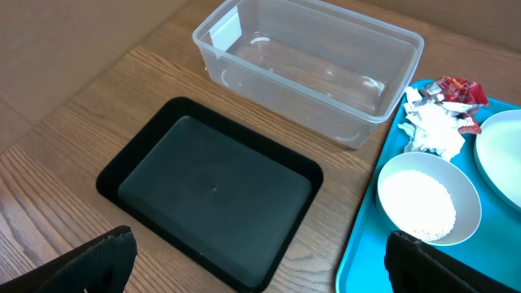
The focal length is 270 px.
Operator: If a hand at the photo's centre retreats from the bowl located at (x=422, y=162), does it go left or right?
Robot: left
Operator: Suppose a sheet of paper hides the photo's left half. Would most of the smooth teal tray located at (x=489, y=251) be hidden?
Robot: no
